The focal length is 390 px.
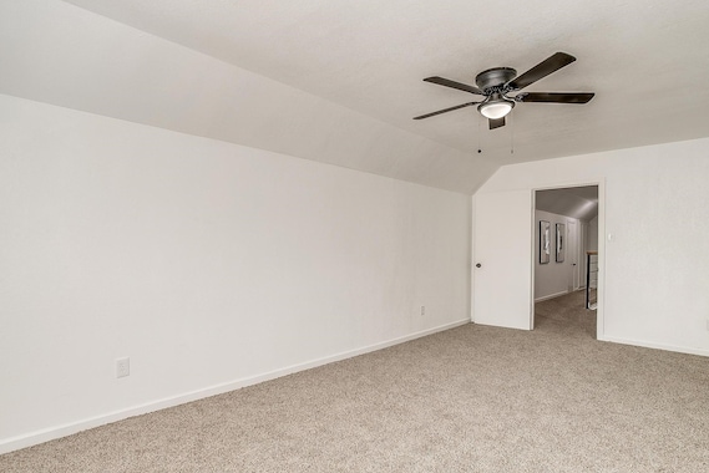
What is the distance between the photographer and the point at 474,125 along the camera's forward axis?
395cm

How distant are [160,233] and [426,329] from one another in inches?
145

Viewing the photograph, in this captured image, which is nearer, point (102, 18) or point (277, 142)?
point (102, 18)

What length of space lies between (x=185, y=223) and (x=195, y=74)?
3.48ft

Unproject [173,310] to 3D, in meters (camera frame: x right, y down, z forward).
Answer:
(-1.35, 0.55, 2.81)

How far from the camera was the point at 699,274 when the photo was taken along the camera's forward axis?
4.45 m

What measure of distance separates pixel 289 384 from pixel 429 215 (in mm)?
3017

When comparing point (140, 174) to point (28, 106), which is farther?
point (140, 174)

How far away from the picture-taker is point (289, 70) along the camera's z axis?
267cm

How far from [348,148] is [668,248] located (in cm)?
391

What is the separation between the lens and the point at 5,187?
7.01 ft

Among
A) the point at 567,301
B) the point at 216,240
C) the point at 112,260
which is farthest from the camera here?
the point at 567,301

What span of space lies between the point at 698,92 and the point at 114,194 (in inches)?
176

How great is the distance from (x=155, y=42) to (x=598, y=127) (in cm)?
408

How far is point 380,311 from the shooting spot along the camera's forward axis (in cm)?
456

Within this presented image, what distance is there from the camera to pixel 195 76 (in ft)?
8.39

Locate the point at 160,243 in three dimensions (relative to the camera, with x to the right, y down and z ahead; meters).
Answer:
(-1.42, 0.05, 2.75)

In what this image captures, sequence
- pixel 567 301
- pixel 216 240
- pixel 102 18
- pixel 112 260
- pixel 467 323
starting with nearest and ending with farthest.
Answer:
pixel 102 18 → pixel 112 260 → pixel 216 240 → pixel 467 323 → pixel 567 301

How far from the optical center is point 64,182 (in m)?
2.34

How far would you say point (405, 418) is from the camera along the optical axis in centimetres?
265

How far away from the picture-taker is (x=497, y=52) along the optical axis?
2467mm

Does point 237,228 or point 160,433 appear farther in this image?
point 237,228

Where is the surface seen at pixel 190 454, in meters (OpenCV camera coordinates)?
(-0.93, 1.24, 2.12)
